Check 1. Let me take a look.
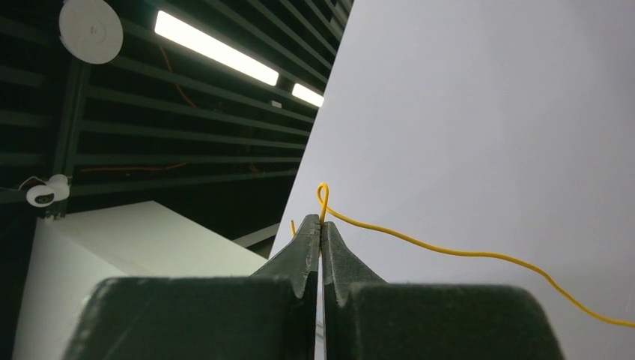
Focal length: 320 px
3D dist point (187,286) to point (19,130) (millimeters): 1562
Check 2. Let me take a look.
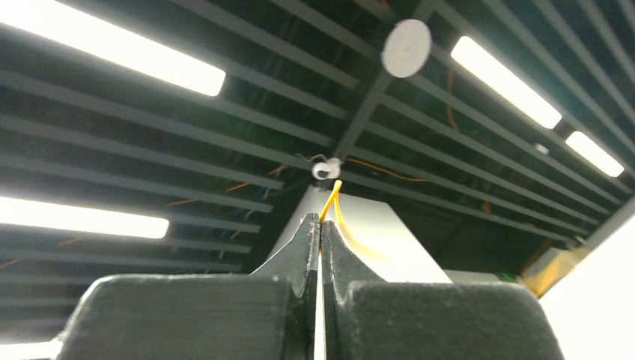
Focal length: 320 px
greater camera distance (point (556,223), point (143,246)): point (556,223)
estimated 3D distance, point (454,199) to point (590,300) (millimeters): 1722
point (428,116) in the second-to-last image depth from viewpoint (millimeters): 675
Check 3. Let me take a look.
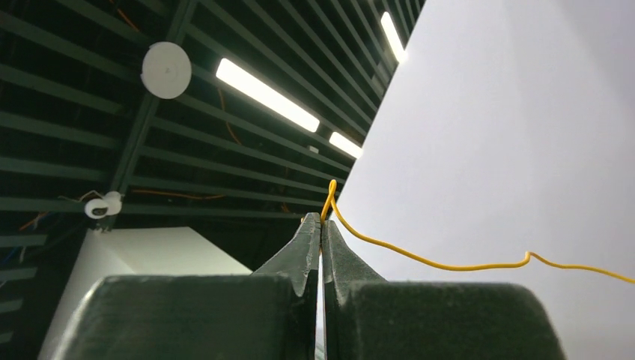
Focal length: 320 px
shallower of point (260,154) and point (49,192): point (49,192)
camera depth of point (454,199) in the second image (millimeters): 2258
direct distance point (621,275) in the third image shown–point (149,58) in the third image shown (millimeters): 1535
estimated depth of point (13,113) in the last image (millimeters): 1029
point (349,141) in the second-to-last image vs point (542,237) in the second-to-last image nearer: point (349,141) in the second-to-last image
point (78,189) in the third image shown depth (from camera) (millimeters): 1315
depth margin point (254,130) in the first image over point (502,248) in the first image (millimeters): 1899
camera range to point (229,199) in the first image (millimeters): 2534
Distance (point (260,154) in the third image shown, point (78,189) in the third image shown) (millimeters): 1090
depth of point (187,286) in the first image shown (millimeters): 34
